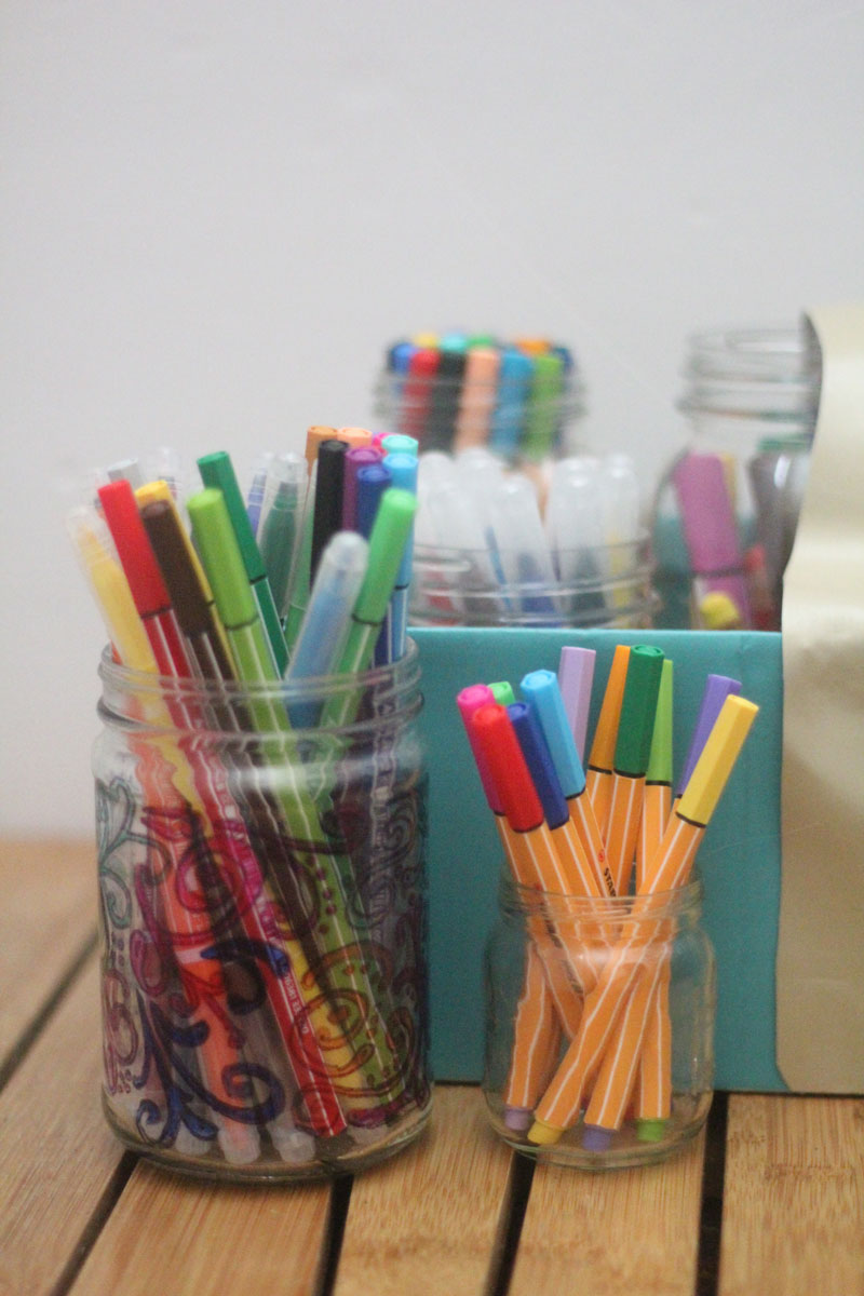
distance the green marker cap located at (221, 557) to the felt tip pen located at (632, 760) ... 12.6 cm
dist the teal cardboard box located at (719, 853) to the light green marker located at (291, 790) ... 12.9 cm
the green marker cap located at (221, 557) z-depth ... 52.7 cm
viewer distance to the teal cardboard box ... 60.0 cm
farther target (the light green marker located at (291, 790), the spot at (578, 275)) ... the spot at (578, 275)
the felt tip pen located at (632, 760) distance from lens ... 57.4 cm
depth at the spot at (836, 589) ... 58.7 cm
